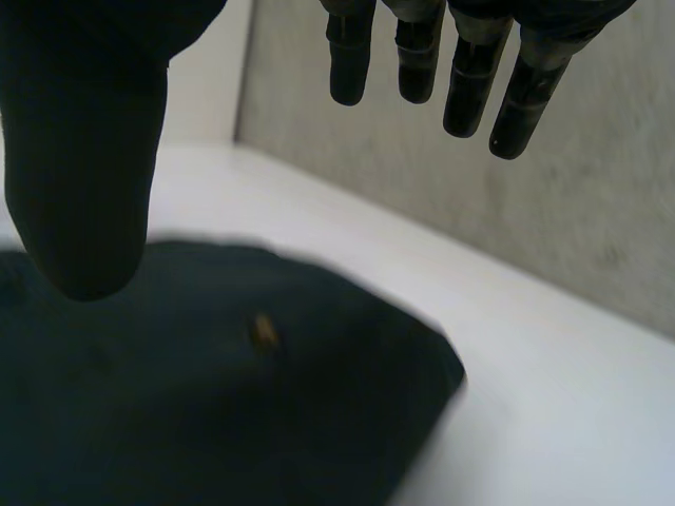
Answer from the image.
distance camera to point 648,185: 51.8cm.
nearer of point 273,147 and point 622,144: Point 622,144.
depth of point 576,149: 55.9cm.
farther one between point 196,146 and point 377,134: Point 196,146.
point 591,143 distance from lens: 54.7cm.
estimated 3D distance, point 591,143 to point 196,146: 72.6cm.
